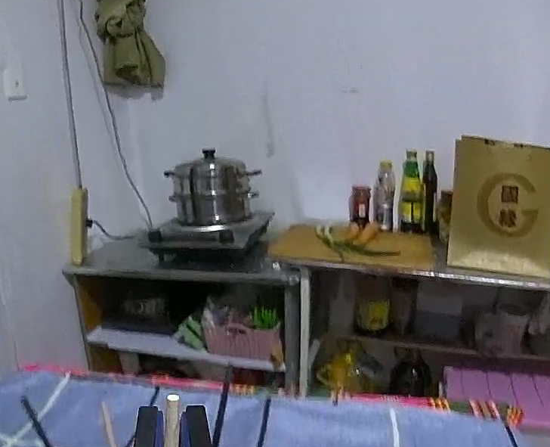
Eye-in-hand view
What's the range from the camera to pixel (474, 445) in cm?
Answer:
Around 49 cm.
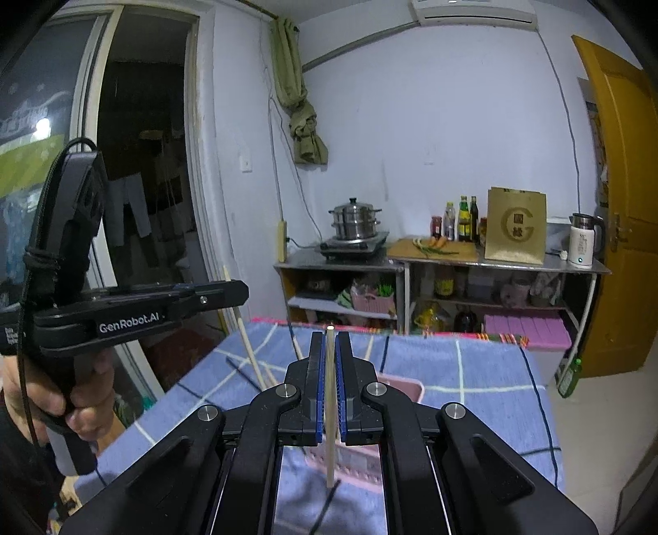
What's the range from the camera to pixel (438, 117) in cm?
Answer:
Around 118 cm.
